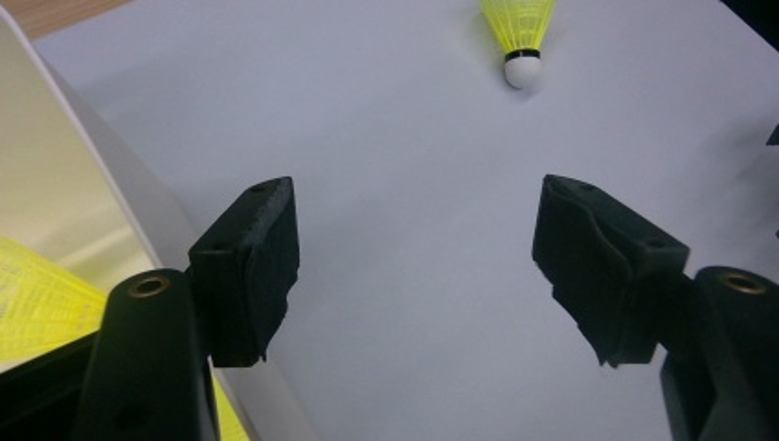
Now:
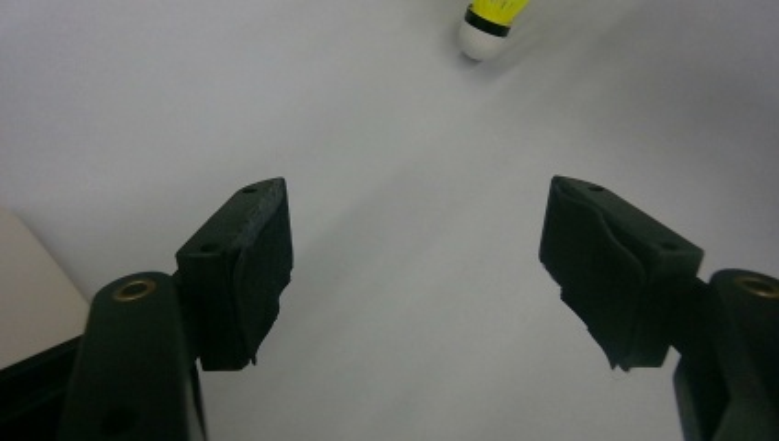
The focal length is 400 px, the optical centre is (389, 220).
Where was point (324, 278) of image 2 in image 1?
[391, 269]
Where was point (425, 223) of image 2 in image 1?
[472, 236]
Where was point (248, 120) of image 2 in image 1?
[341, 140]
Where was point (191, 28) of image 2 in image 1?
[303, 66]
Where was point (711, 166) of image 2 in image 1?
[698, 218]
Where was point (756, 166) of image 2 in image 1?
[733, 222]
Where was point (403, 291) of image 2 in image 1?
[452, 287]
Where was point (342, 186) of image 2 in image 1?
[410, 200]
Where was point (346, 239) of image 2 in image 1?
[410, 241]
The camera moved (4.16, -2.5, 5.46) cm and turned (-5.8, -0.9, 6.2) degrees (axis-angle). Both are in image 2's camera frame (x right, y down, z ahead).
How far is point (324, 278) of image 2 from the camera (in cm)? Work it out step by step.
Same point in image 1: (391, 269)
Lens distortion: small
With the camera's turn undone = (391, 269) rotated by (5.8, 0.9, -6.2) degrees = (400, 228)
Shift in x = 400 − 324 = 76 px
Pixels from centre = 400 − 389 = 11 px
Depth = (focal length × move right − pixels from centre × move ahead) ÷ shift = (400 × 4.16 − 11 × 5.46) ÷ 76 = (1664 − 60.06) ÷ 76 = 1603.94 ÷ 76 = 21.1 cm
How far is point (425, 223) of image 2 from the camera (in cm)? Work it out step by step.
Same point in image 1: (472, 236)
Lens distortion: small
With the camera's turn undone = (472, 236) rotated by (5.8, 0.9, -6.2) degrees = (478, 186)
Shift in x = 478 − 425 = 53 px
Pixels from centre = 478 − 389 = 89 px
Depth = (focal length × move right − pixels from centre × move ahead) ÷ shift = (400 × 4.16 − 89 × 5.46) ÷ 53 = (1664 − 485.94) ÷ 53 = 1178.06 ÷ 53 = 22.2 cm
